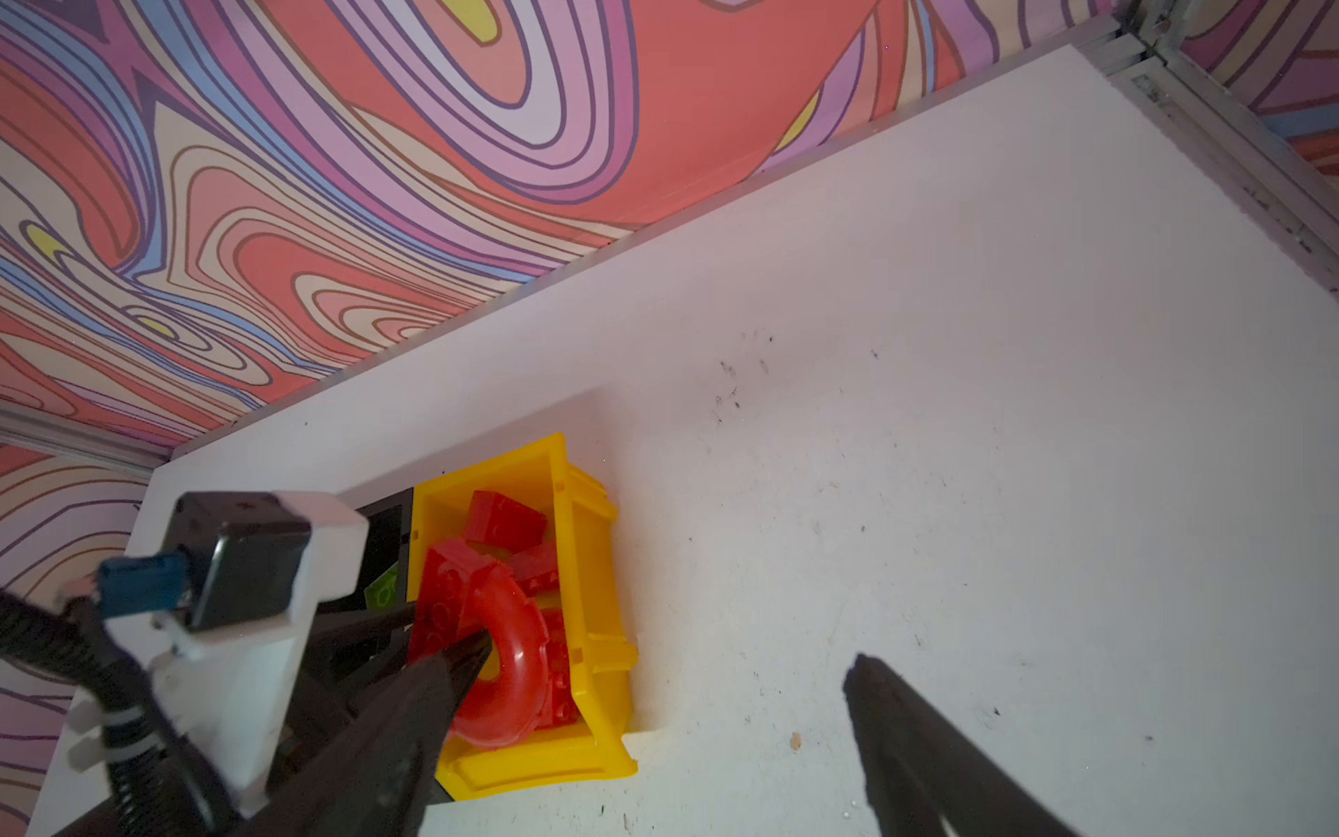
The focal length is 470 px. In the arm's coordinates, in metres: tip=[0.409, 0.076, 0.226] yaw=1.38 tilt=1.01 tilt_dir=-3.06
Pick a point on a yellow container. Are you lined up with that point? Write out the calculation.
Yellow container: pixel (579, 751)
Spot straight below the gripper: (787, 677)
Error right in the picture ≈ -0.111 m
Error up in the picture ≈ -0.032 m
Picture right, in the arm's axes = (cos(yaw), sin(yaw)) = (cos(1.38), sin(1.38)) = (0.190, 0.982)
Picture up, in the arm's axes = (-sin(yaw), cos(yaw)) = (-0.982, 0.190)
Move = error right · picture right + error up · picture up = -0.111 · (0.190, 0.982) + (-0.032) · (-0.982, 0.190) = (0.010, -0.115) m
Target = tip + move = (0.409, 0.076) + (0.010, -0.115) = (0.419, -0.039) m
Distance to move = √(0.010² + (-0.115)²) = 0.115 m
Lined up (within 0.02 m)? 0.115 ≥ 0.02, so no
